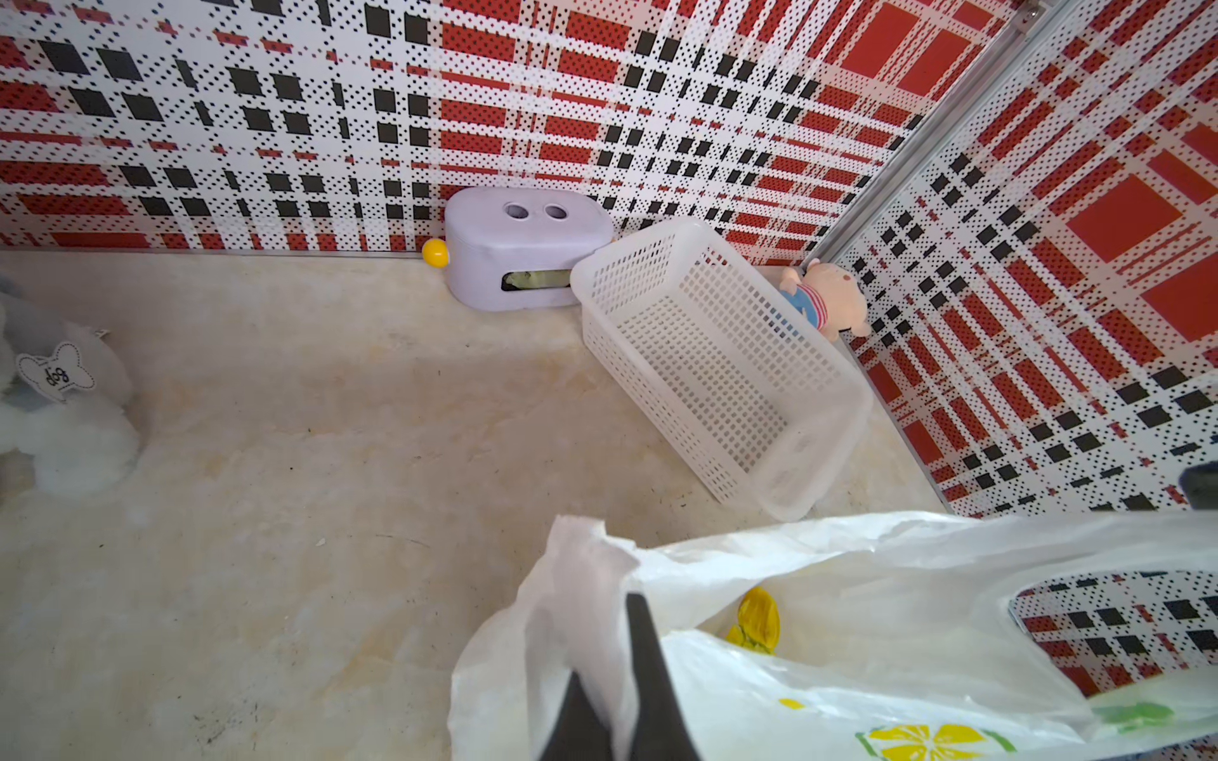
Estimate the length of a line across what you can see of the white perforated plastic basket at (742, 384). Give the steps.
Actual size: about 35.9 cm
Edges: (601, 248), (832, 479)
Size in pixels = sqrt((832 - 601)^2 + (479 - 248)^2) = 327 px
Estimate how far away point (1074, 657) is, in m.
0.590
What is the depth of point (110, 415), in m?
0.328
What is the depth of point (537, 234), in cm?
48.5
